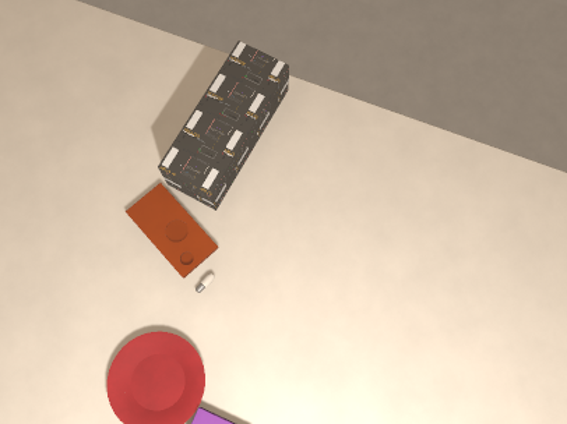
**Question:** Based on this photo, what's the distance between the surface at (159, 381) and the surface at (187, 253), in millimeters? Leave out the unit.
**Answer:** 198

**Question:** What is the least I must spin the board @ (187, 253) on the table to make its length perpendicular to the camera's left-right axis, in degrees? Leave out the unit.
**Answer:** 43

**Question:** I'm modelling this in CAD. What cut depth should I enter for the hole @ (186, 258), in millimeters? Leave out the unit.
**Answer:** 8

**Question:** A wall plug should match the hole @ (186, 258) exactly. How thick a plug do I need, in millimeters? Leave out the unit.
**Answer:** 22

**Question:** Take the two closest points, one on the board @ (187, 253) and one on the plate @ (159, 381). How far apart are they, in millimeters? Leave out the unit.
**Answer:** 86

